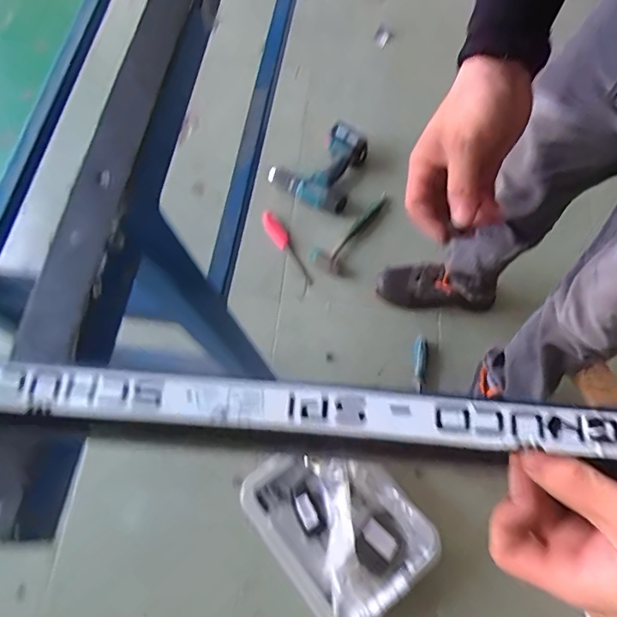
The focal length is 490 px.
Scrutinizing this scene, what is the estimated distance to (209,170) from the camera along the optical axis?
1.441 meters

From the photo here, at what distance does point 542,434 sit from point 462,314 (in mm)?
991

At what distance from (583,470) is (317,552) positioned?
884 millimetres

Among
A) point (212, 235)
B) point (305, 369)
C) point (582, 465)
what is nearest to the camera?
point (582, 465)

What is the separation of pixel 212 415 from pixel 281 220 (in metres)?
1.110

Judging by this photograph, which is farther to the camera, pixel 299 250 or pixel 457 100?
pixel 299 250

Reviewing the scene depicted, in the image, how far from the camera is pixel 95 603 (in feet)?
3.658

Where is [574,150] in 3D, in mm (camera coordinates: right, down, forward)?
(334, -198, 610)

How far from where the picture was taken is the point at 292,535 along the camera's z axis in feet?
3.331

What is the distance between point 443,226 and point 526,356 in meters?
0.620

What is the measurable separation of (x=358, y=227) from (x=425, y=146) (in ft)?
3.056

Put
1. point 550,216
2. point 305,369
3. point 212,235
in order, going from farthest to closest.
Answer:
point 212,235
point 305,369
point 550,216

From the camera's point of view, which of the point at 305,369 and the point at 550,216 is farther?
the point at 305,369

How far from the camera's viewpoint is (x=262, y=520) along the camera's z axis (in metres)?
1.017

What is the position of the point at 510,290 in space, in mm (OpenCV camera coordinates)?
(473, -43, 1135)

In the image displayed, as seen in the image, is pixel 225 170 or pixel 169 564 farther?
pixel 225 170

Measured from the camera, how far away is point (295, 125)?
1457 mm

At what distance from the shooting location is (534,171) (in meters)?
0.670

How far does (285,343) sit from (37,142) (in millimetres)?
652

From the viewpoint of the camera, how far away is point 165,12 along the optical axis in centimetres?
48.7

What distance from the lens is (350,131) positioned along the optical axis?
1.370m

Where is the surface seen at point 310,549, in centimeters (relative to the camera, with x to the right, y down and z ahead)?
(0.5, 50.5, 100.5)

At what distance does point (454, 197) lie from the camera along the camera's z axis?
0.381 metres
